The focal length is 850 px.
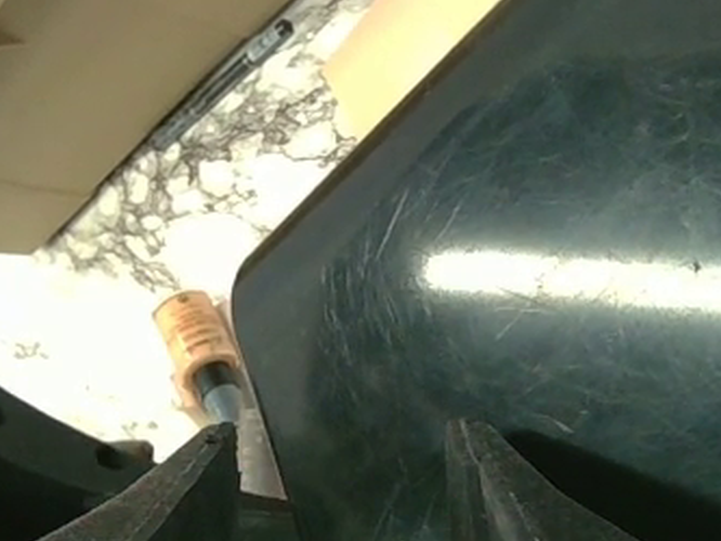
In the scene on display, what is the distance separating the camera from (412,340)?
0.538 ft

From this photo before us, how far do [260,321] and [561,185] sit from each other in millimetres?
82

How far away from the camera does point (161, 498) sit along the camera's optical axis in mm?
105

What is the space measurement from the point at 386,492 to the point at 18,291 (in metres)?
0.64

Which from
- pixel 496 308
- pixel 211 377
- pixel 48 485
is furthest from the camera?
pixel 211 377

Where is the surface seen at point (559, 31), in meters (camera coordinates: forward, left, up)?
(0.151, -0.035, 0.042)

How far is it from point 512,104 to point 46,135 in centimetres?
46.2

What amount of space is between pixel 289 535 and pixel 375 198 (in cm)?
10.0

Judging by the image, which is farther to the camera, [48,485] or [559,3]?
[48,485]

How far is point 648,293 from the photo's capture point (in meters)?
0.13

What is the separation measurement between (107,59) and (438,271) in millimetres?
395

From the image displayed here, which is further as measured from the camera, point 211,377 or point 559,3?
point 211,377

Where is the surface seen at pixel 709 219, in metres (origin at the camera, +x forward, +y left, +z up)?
(0.126, -0.052, 0.008)

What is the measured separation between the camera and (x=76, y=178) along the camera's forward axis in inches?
24.12

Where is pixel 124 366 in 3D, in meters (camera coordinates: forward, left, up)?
(0.596, 0.165, -0.068)

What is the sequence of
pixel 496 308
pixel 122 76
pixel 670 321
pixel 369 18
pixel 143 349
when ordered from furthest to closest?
pixel 143 349, pixel 122 76, pixel 369 18, pixel 496 308, pixel 670 321

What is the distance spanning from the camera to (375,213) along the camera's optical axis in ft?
0.58

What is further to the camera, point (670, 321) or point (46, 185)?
point (46, 185)

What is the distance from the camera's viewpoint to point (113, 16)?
467 millimetres

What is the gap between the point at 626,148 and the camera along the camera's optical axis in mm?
138

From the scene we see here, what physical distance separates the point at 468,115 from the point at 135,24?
0.36 m

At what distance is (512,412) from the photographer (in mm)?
146

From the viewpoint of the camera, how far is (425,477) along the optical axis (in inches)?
6.19
